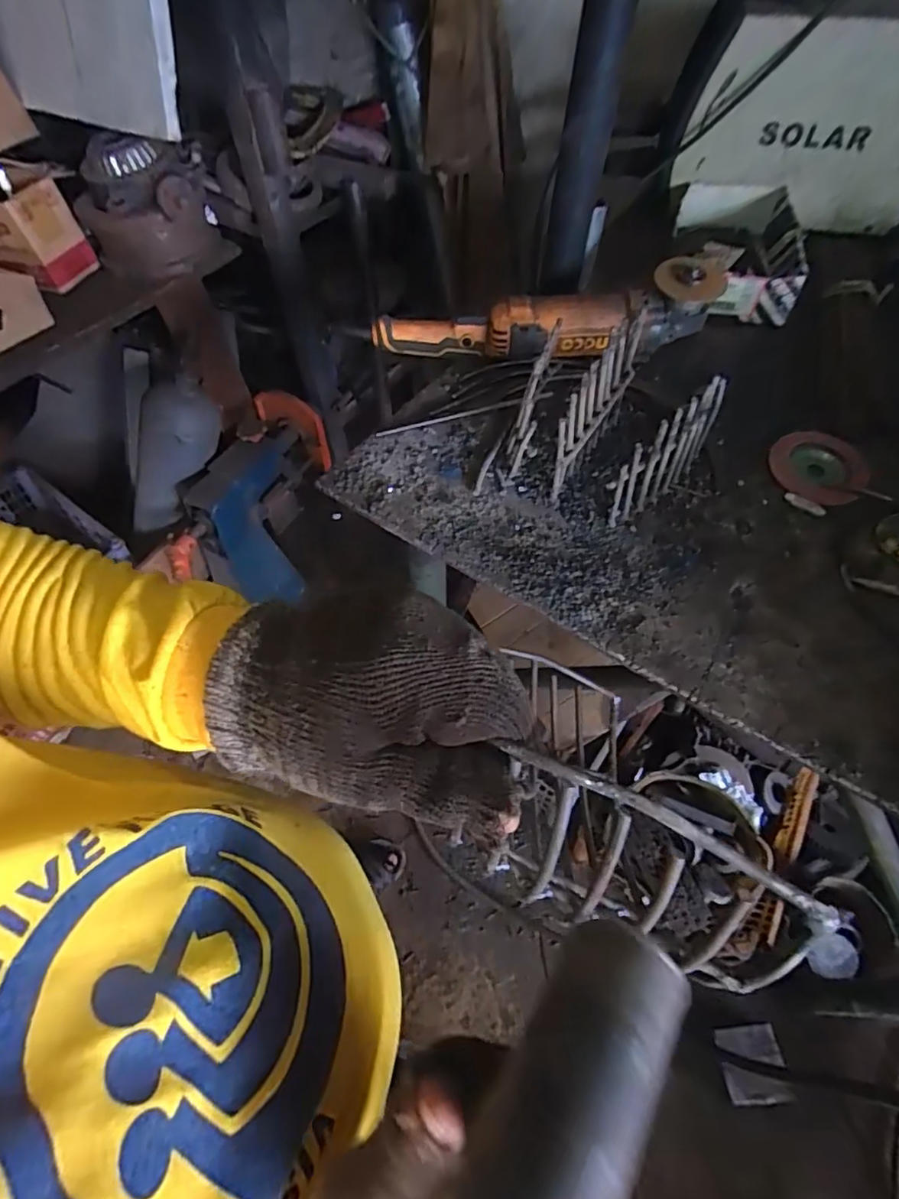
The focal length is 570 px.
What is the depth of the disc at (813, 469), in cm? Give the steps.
Edges: (769, 469), (870, 469)
Actual size ≈ 10.1 cm
Size in the image = 870 - 769 = 101 px
Depth = focal length * actual size / size in the image = 570 * 10.1 / 101 = 57.0 cm
